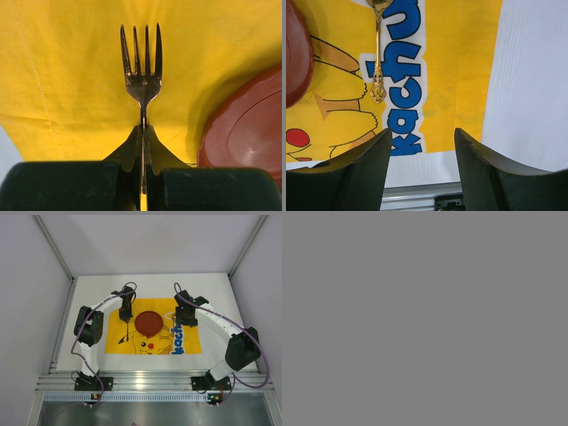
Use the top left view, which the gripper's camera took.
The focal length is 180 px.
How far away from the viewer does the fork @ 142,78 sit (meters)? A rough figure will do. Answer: 0.12 m
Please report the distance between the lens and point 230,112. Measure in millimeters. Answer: 146 mm
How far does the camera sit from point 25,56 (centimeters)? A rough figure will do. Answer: 12 cm
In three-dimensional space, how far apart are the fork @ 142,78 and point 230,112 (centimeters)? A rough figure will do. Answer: 8 cm
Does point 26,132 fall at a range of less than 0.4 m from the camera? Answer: Yes
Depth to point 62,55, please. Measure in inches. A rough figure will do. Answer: 5 in
